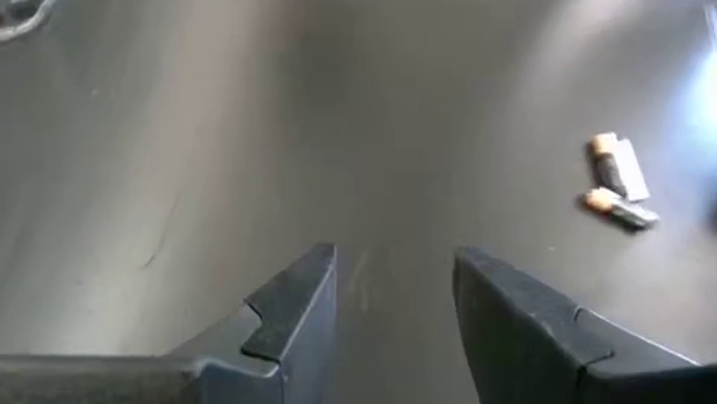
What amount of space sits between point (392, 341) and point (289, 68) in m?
0.17

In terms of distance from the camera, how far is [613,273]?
0.990 feet

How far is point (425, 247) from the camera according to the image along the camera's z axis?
0.28 m

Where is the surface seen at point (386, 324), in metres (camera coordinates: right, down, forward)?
(0.014, 0.063, 0.254)

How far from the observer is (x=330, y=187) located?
0.27m

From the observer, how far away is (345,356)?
9.57 inches

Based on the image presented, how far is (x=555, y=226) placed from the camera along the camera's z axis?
11.92 inches

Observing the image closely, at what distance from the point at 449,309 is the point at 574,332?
20.3 cm

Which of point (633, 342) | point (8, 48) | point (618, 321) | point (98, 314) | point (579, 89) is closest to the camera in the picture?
point (633, 342)

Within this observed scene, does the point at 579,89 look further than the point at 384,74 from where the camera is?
Yes

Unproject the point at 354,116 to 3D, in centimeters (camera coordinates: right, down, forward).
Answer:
(-0.3, -5.2, 29.4)

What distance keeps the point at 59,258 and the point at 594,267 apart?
0.960 ft

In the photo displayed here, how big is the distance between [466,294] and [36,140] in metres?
0.24

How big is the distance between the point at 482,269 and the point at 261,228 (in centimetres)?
18.0

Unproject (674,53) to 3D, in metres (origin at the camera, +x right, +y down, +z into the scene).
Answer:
(0.259, -0.122, 0.397)

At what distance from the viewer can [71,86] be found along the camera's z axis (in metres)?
0.26

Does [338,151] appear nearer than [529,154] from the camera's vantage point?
Yes

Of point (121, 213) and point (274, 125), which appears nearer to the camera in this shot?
point (121, 213)

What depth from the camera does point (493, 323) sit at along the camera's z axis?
0.08 metres

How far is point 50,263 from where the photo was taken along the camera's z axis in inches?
8.76

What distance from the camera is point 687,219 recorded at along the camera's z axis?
0.33 metres

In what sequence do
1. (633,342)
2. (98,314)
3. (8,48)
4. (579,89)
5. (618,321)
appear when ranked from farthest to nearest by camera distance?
(579,89) → (618,321) → (8,48) → (98,314) → (633,342)

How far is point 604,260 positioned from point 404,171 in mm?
137
